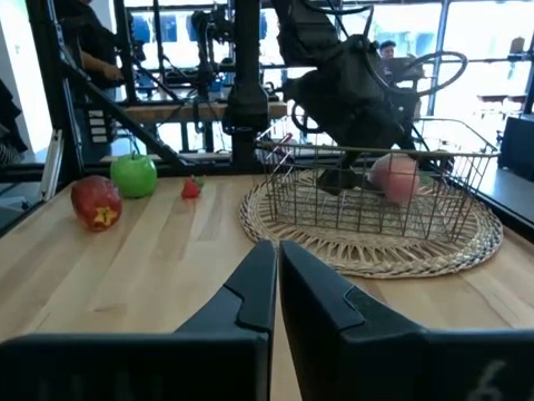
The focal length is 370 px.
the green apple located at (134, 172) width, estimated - 3 inches
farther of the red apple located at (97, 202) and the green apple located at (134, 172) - the green apple
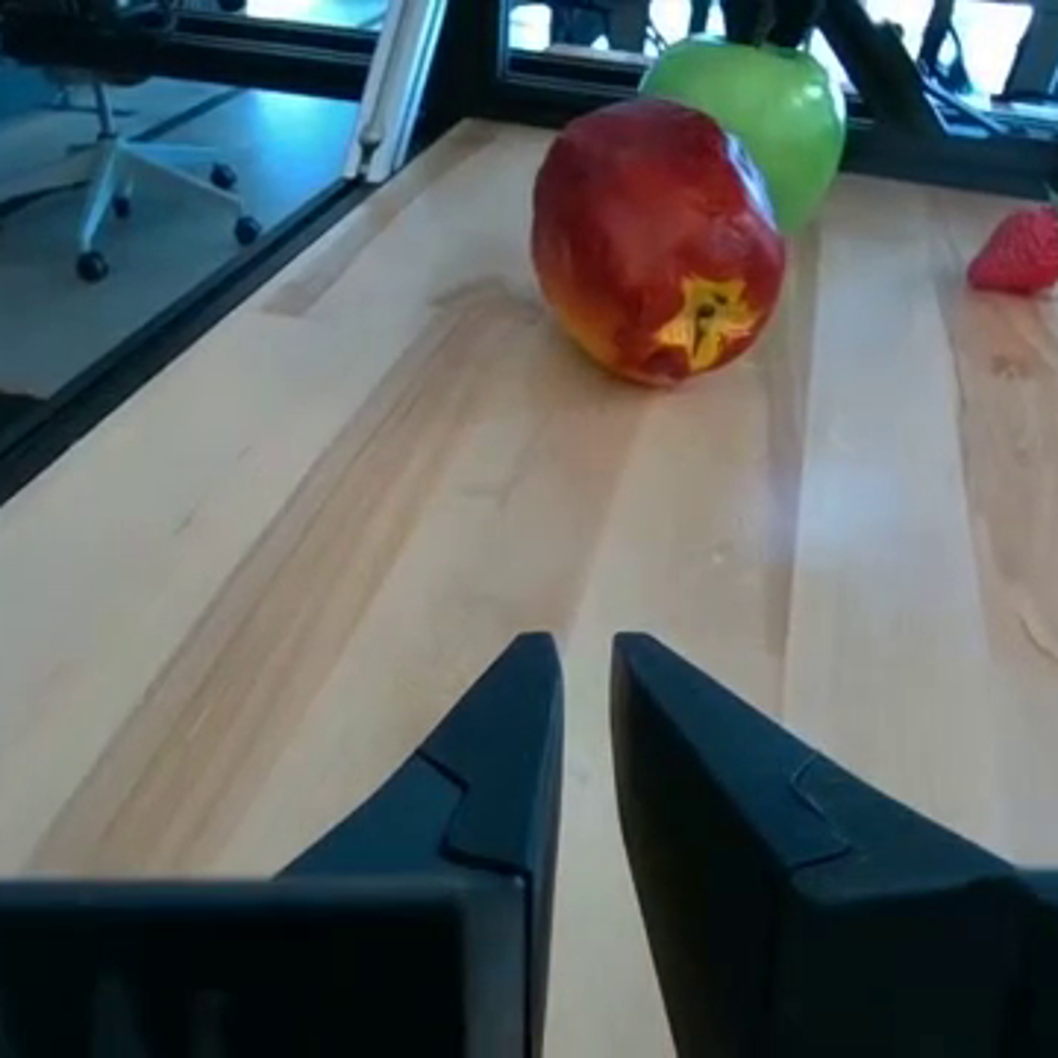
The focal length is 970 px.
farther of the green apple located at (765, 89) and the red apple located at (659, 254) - the green apple
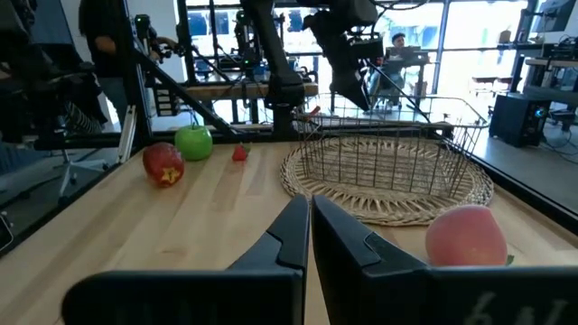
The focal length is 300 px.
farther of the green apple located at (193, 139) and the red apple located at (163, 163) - the green apple
